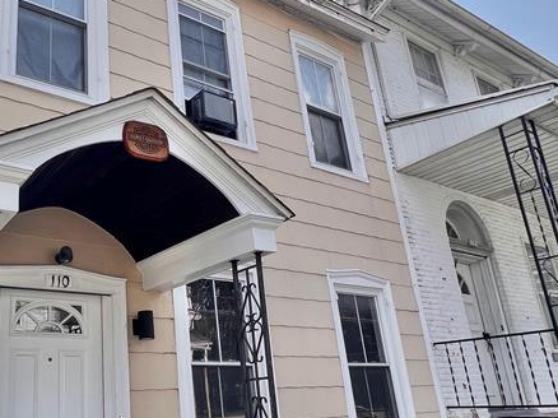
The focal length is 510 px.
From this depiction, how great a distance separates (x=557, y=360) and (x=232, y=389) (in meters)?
5.60

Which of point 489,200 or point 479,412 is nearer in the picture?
point 479,412

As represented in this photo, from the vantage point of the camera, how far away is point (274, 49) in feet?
22.0

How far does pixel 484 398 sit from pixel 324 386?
7.92ft

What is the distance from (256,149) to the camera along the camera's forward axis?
5.72 m

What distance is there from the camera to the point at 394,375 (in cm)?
614

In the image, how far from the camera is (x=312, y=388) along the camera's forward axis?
16.9 ft

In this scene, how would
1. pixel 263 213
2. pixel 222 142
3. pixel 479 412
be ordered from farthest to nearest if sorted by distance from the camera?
pixel 479 412
pixel 222 142
pixel 263 213

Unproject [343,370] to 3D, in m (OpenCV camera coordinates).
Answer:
(0.58, 1.67, 5.54)

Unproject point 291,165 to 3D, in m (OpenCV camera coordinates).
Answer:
(0.06, -0.48, 6.08)

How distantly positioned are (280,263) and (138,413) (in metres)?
2.20

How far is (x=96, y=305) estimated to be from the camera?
3856mm

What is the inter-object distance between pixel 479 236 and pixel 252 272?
4808 millimetres

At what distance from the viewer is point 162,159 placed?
3.28 m

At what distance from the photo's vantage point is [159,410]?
3.88 metres

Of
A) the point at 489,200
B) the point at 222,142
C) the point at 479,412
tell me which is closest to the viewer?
the point at 222,142

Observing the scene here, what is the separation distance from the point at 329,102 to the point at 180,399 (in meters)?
4.60

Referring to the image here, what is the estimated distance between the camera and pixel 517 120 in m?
6.87

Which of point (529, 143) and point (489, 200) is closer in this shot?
point (529, 143)

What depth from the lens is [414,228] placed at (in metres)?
7.35

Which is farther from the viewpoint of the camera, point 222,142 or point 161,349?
point 222,142

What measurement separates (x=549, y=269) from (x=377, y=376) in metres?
4.69

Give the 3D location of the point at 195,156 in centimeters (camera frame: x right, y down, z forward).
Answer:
(-60, -36, 350)
